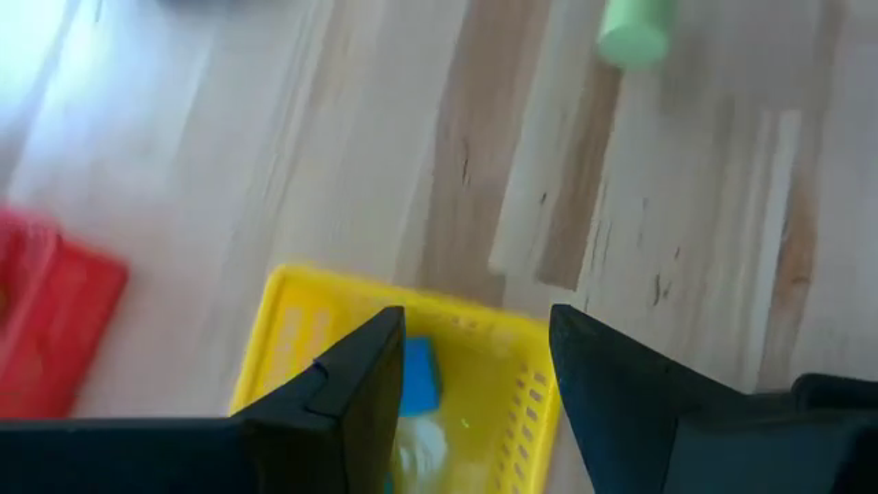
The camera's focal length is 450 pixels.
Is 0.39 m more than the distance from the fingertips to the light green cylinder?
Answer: yes
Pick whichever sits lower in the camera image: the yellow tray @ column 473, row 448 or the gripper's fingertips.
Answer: the yellow tray @ column 473, row 448
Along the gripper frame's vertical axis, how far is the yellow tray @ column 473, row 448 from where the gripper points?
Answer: down by 0.102 m
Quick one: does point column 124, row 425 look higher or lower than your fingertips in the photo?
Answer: lower
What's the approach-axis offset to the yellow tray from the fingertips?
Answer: ~0.067 m
